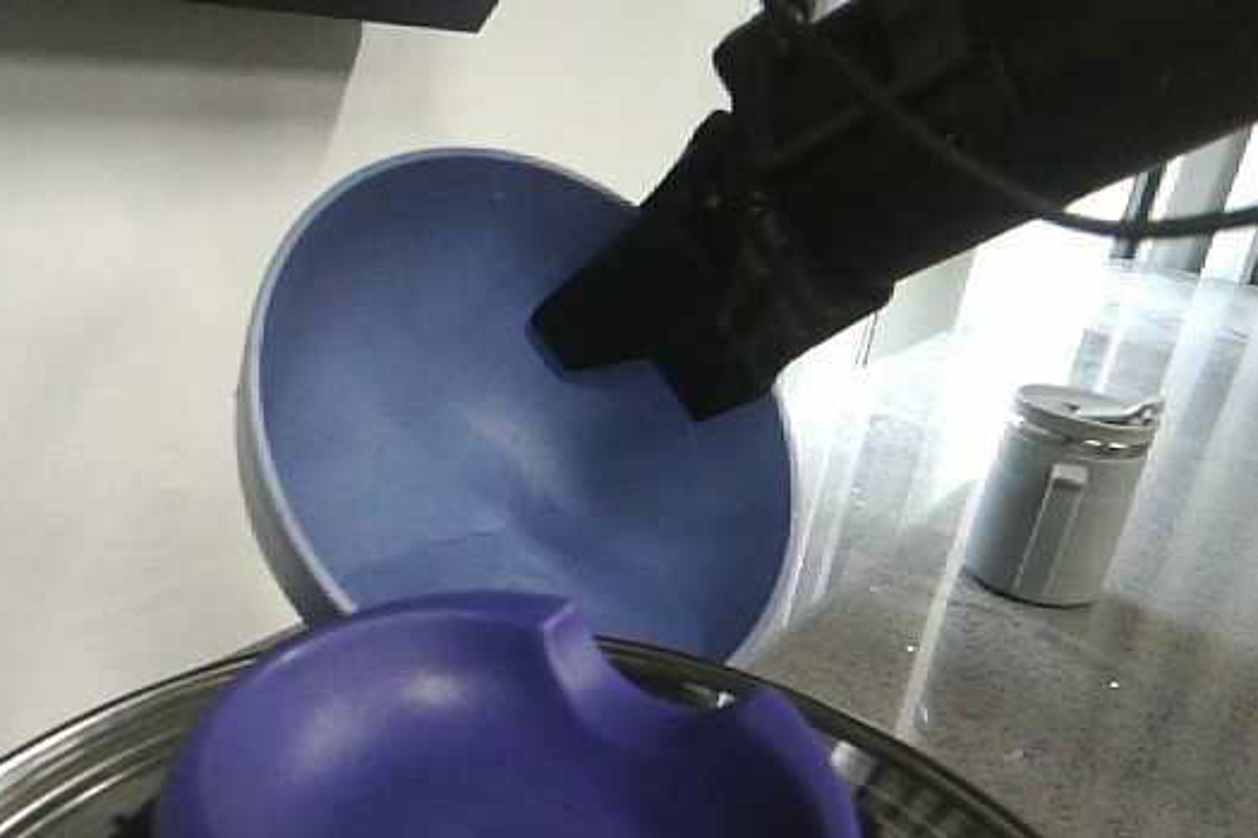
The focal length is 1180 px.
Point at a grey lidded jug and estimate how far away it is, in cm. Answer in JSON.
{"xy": [1043, 492], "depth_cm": 72.4}
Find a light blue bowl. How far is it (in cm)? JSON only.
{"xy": [461, 410], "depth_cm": 34.0}
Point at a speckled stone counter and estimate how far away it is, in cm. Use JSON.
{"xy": [1079, 717], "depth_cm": 63.6}
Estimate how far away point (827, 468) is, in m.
0.94
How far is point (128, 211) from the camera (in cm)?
45.6
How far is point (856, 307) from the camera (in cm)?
30.1
